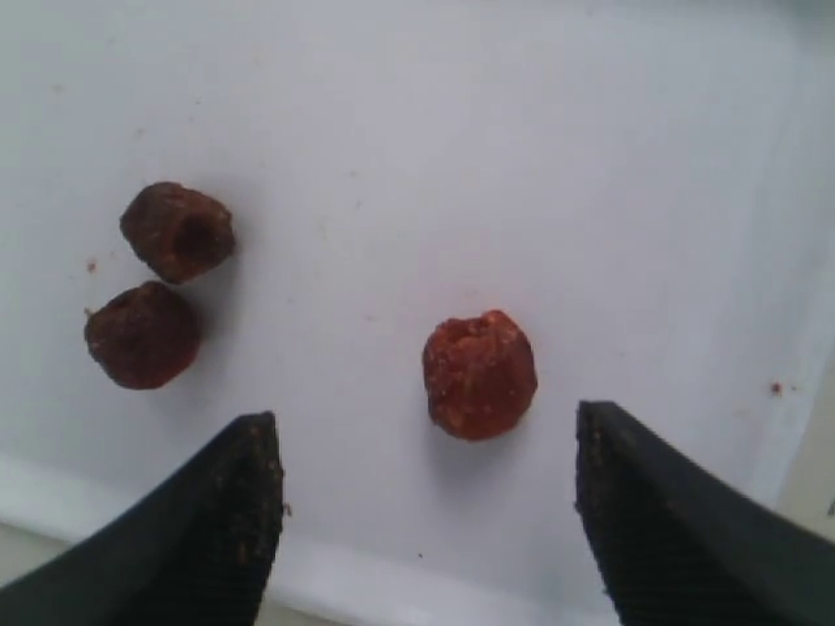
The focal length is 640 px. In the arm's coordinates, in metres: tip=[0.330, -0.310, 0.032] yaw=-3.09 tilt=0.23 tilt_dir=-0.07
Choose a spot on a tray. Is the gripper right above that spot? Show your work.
Tray: pixel (604, 170)
Where the gripper would land: (443, 402)
Offset right in the image ≈ 0.029 m
Offset up in the image ≈ 0.047 m
Image right, in the arm's axes = (cos(yaw), sin(yaw)) = (cos(-3.09), sin(-3.09)) = (-0.999, -0.052)
Image up, in the arm's axes = (-sin(yaw), cos(yaw)) = (0.052, -0.999)
Move = offset right × image right + offset up × image up = 0.029 × (-0.999, -0.052) + 0.047 × (0.052, -0.999) = (-0.027, -0.048) m
New position = tip + move = (0.330, -0.310) + (-0.027, -0.048) = (0.303, -0.358) m
Distance to move = √((-0.027)² + (-0.048)²) = 0.055 m
Lined up (within 0.02 m)? 0.055 ≥ 0.02, so no
